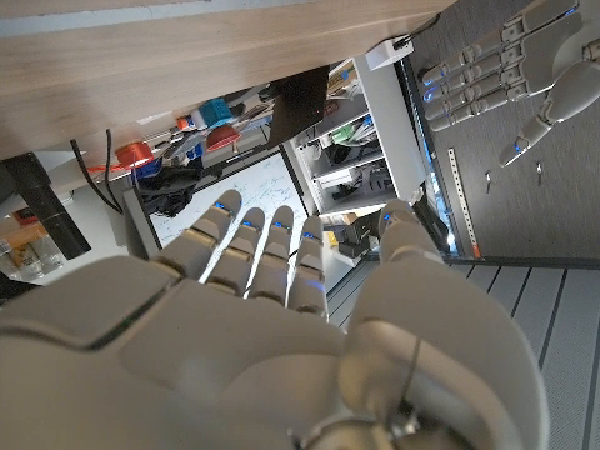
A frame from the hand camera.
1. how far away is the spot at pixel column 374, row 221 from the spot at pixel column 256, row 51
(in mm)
approx. 2285 mm
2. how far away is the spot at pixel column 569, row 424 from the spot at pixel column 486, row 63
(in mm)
approx. 1757 mm
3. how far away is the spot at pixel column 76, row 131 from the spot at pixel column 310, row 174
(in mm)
approx. 2162 mm
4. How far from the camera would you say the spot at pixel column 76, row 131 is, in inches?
approx. 16.2 in
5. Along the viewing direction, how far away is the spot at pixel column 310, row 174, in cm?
approx. 251.1 cm
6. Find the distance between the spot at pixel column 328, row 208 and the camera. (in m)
approx. 2.546 m
